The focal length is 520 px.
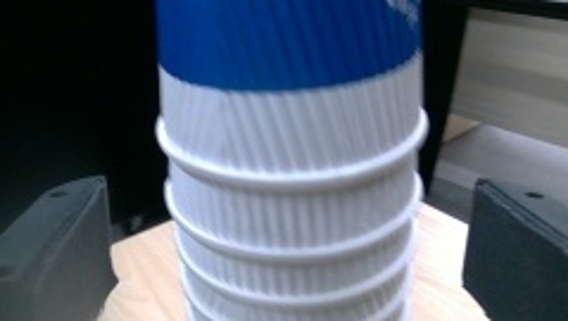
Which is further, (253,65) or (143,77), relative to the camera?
(143,77)

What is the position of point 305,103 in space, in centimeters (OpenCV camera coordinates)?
(0.4, -1.2, 11.4)

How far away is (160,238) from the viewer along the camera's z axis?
0.60 meters

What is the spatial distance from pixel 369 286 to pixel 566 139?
1652 mm

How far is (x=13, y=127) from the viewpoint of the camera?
122.6cm

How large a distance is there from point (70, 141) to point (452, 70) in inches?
41.88

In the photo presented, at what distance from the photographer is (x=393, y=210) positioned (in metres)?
0.14

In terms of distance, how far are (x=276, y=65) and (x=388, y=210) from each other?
0.05m

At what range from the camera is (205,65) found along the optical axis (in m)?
0.12

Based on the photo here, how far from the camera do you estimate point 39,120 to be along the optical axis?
1.25 metres

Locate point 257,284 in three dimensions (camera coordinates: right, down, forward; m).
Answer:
(-0.007, 0.033, 0.136)

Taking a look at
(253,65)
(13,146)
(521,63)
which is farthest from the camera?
(521,63)

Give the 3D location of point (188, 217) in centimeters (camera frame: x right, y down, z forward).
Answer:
(-2.6, 1.5, 13.8)

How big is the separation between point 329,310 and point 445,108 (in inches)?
58.80

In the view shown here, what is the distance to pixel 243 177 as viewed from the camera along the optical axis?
12.1 cm

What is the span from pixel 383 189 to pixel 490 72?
1739 mm

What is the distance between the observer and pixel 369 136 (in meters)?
0.12

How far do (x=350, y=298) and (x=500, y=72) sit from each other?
1723 mm

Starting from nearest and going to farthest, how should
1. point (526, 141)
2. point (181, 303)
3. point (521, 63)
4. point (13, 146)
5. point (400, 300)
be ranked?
point (400, 300)
point (181, 303)
point (13, 146)
point (521, 63)
point (526, 141)

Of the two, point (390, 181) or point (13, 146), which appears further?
point (13, 146)

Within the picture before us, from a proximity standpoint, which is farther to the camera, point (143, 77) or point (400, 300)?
point (143, 77)

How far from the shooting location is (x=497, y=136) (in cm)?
218.6

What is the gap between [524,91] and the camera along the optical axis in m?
1.65
